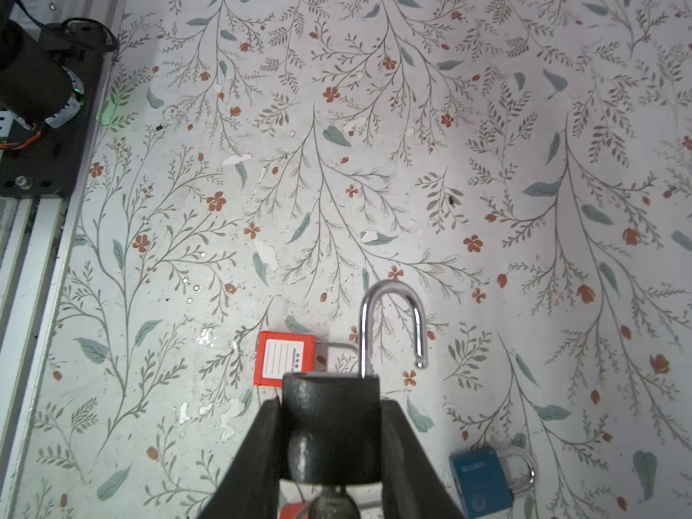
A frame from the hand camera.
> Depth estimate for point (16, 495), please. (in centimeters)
21.7 cm from the camera.
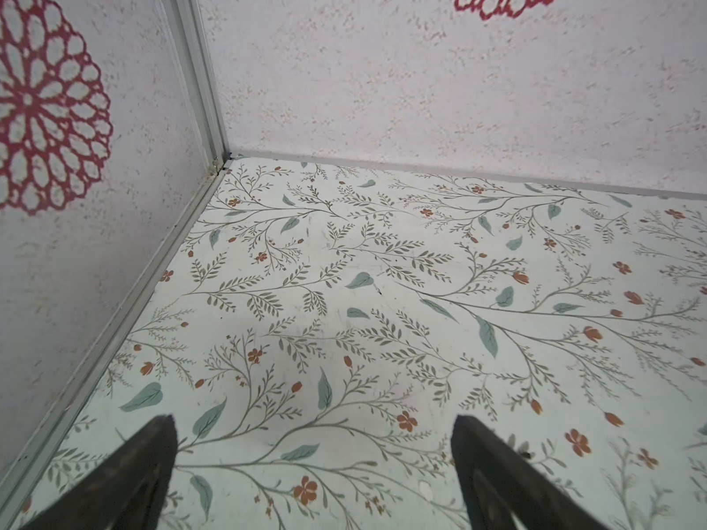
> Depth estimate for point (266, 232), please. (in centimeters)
36.2 cm from the camera.
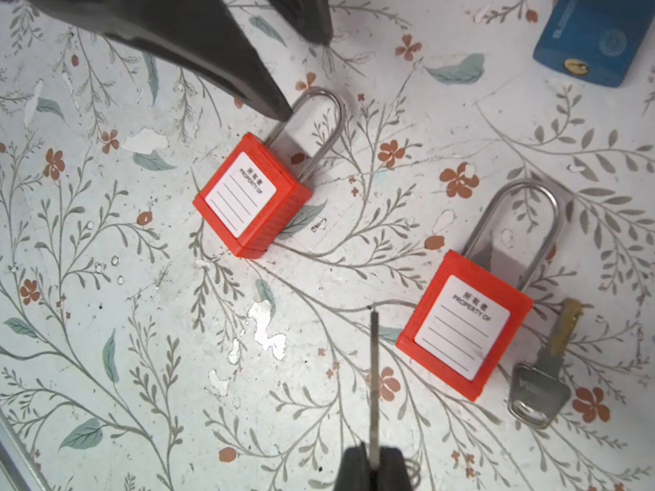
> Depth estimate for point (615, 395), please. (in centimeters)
14.1 cm from the camera.
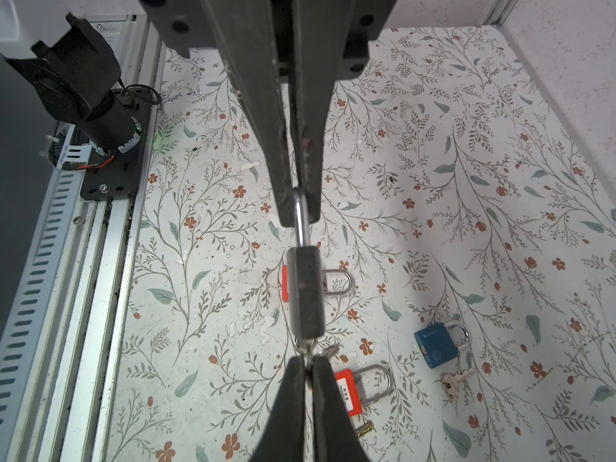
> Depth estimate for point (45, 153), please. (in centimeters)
38.8 cm from the camera.
